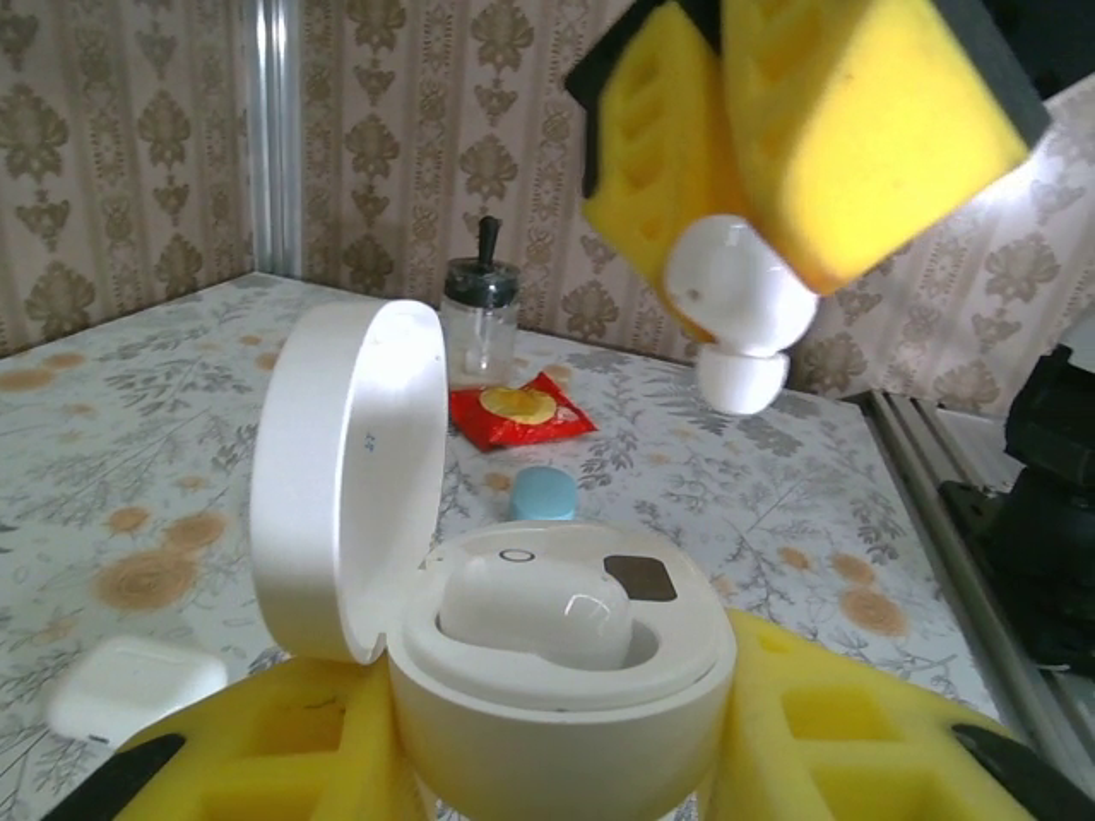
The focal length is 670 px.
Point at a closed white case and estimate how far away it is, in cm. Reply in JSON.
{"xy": [136, 686], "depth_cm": 25.5}
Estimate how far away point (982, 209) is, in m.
0.65
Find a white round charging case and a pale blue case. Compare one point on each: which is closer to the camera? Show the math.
White round charging case: pixel (565, 686), depth ≈ 6.0 cm
Pale blue case: pixel (544, 493), depth ≈ 41.4 cm
Compare the depths: 6.0 < 41.4
Closer to the camera: white round charging case
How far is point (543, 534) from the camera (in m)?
0.10
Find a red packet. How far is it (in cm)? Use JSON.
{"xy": [515, 413], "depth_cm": 51.5}
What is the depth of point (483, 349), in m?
0.56
